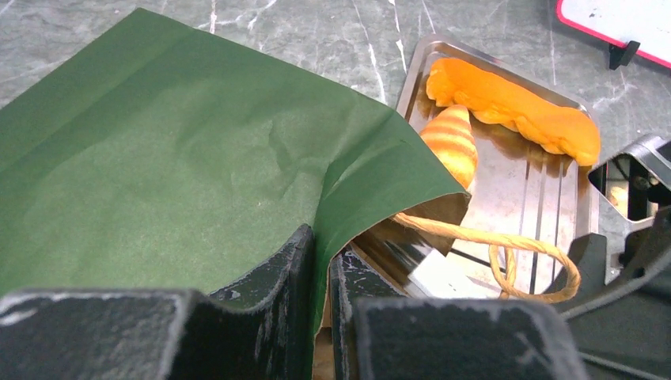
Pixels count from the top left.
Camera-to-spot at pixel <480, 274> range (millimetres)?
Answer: about 342 mm
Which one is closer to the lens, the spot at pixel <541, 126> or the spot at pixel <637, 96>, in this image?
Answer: the spot at pixel <541, 126>
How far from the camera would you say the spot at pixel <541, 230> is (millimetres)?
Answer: about 373 mm
